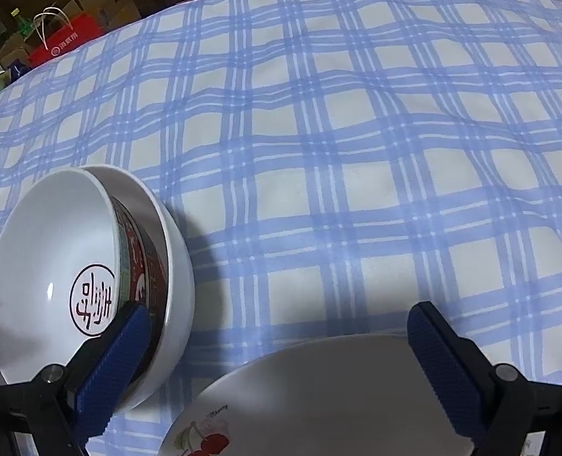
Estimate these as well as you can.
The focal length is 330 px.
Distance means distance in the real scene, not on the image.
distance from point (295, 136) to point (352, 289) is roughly 3.9 inches
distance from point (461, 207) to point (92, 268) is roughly 8.1 inches
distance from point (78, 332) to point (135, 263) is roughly 3.1 inches
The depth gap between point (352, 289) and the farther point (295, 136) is 1.5 inches.
